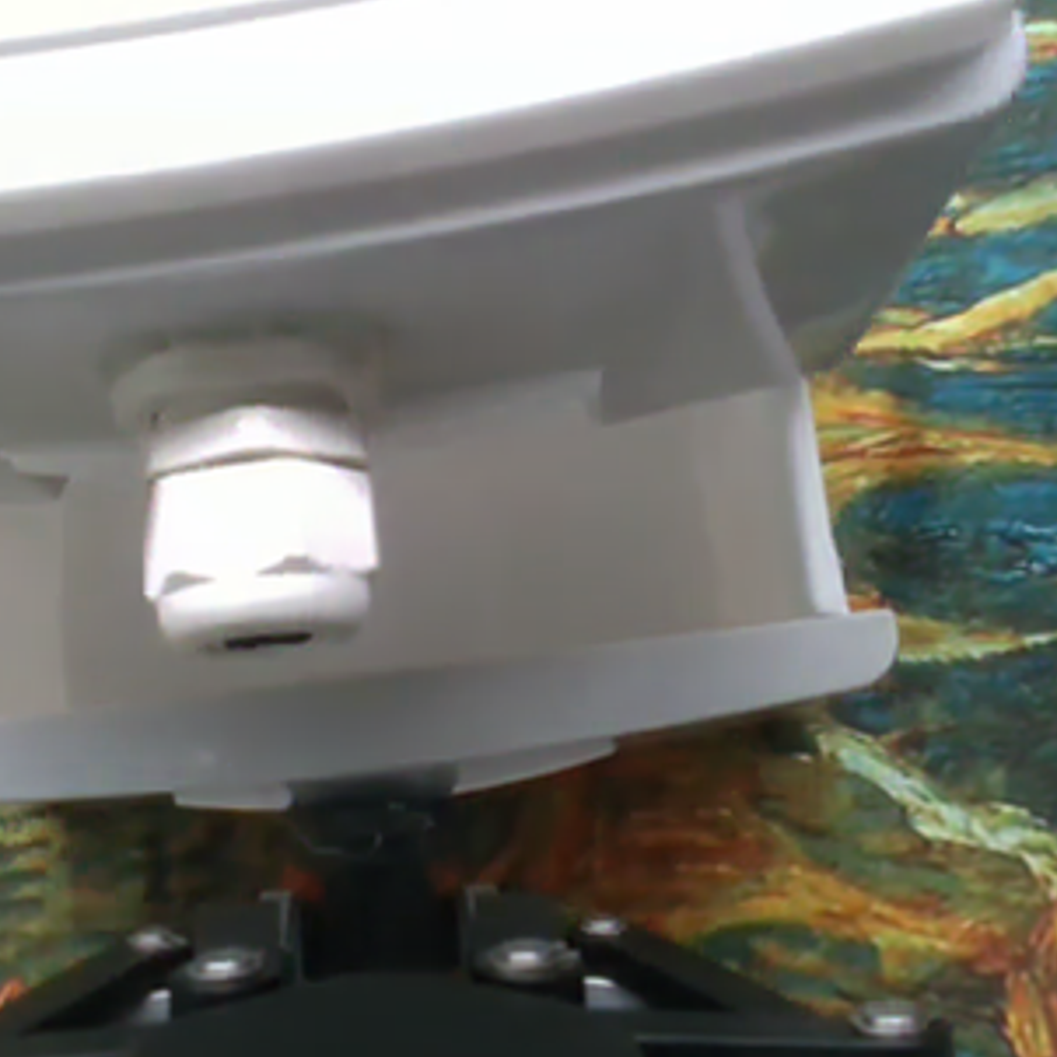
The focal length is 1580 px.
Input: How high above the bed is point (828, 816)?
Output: 0 mm.
